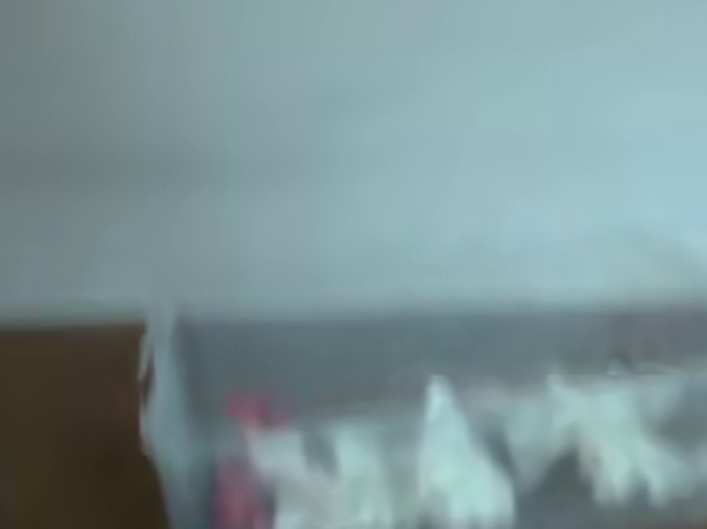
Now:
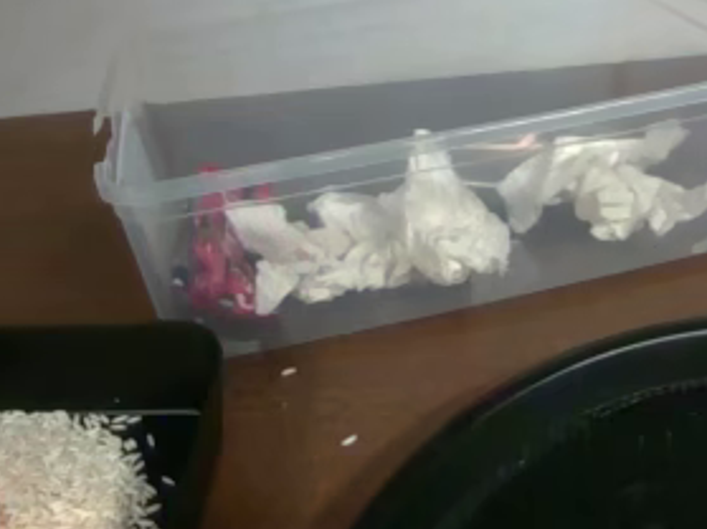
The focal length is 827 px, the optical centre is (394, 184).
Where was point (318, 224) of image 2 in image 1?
[335, 475]
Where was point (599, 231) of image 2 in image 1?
[600, 495]
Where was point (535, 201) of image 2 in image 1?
[542, 460]
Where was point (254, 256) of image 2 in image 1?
[275, 506]
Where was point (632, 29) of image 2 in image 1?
[633, 285]
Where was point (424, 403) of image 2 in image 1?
out of view
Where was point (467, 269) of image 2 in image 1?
out of view
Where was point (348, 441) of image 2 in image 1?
out of view
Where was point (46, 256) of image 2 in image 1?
[68, 474]
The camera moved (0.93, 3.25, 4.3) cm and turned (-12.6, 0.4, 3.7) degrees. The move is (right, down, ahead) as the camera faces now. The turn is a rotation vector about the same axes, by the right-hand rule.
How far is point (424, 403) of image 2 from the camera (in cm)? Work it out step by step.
In image 1: out of view, so can't triangulate
Depth by eye ≈ 33.5 cm
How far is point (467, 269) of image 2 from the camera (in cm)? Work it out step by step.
In image 1: out of view, so can't triangulate
Depth by eye ≈ 36.7 cm
